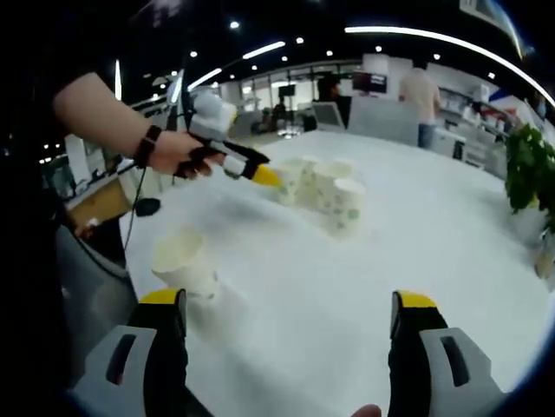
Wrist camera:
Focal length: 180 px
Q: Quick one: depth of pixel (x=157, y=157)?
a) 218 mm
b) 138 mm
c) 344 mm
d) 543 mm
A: a
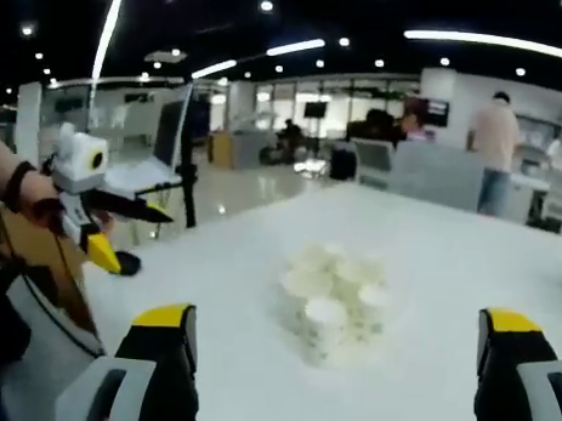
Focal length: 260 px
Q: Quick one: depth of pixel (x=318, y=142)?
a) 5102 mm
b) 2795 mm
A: a
